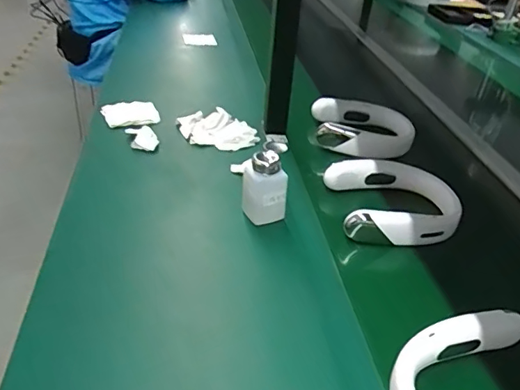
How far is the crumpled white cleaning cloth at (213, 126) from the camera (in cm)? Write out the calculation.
Edges: (176, 122), (260, 139)
True size ≈ 17.1 cm
Apparent size = √((260 - 176)² + (139 - 122)²) = 86 px
Focal length ≈ 470 px
Distance from the camera = focal length × true size / apparent size = 470 × 17.1 / 86 = 93.5 cm
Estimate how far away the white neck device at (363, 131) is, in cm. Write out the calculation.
Edges: (312, 117), (415, 130)
True size ≈ 22.0 cm
Apparent size = √((415 - 312)² + (130 - 117)²) = 104 px
Distance from the camera = focal length × true size / apparent size = 470 × 22.0 / 104 = 99.4 cm
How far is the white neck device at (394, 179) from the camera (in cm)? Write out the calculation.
Edges: (325, 186), (461, 203)
True size ≈ 22.5 cm
Apparent size = √((461 - 325)² + (203 - 186)²) = 137 px
Distance from the camera = focal length × true size / apparent size = 470 × 22.5 / 137 = 77.2 cm
